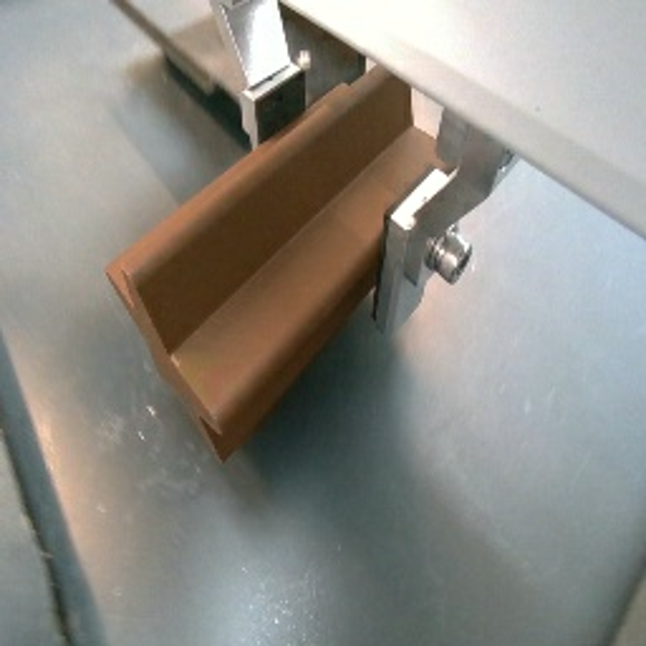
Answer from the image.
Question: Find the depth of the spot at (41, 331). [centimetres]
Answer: 16.2

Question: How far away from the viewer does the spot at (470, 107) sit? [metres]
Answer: 0.069

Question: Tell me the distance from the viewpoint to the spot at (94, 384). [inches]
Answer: 5.9

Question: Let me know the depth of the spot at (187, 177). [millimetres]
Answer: 207

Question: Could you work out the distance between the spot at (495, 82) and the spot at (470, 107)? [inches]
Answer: 0.2

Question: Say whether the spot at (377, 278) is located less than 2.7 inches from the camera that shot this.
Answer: nope

